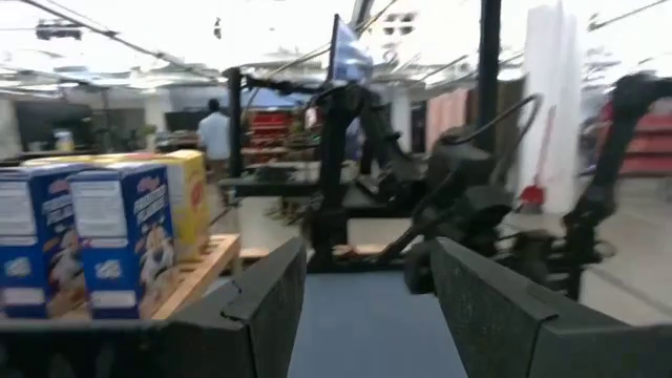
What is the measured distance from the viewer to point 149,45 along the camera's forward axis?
4437mm

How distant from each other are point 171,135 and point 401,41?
3643mm

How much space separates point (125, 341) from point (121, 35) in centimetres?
554.3

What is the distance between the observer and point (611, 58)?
12.546 ft

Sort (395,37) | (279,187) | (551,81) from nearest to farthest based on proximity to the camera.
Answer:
(279,187) < (551,81) < (395,37)

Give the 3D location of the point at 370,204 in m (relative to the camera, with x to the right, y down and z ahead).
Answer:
(0.109, 0.040, 1.183)

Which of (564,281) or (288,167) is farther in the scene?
(288,167)

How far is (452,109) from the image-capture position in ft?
18.602

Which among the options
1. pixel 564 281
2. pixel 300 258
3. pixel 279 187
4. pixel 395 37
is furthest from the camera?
pixel 395 37

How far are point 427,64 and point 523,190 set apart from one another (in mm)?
2300

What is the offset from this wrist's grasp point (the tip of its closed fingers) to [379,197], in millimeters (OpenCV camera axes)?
(133, 0, 1086)

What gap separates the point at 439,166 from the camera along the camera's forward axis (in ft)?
1.478

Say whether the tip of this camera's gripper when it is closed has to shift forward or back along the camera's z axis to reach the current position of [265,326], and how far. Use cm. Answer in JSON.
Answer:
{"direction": "back", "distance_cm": 4.4}

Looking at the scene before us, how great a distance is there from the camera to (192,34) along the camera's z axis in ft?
14.620

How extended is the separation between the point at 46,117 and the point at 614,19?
20.964 feet

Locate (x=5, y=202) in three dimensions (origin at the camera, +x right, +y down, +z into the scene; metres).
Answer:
(-0.257, 0.007, 0.260)

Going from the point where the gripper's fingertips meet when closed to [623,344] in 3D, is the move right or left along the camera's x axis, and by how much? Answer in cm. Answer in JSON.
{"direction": "right", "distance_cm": 2.6}

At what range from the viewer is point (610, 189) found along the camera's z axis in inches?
28.84

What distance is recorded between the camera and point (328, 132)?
66.6 cm

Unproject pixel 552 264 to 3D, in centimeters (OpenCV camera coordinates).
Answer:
(49.3, 16.5, 77.7)

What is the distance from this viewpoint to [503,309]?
0.067 meters

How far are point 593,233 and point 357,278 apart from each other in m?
0.560

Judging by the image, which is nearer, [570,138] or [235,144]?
[235,144]

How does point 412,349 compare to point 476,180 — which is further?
point 412,349

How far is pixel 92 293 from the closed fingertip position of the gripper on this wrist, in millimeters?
257

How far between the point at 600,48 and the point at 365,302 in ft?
15.496

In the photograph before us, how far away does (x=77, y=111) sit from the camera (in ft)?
12.683
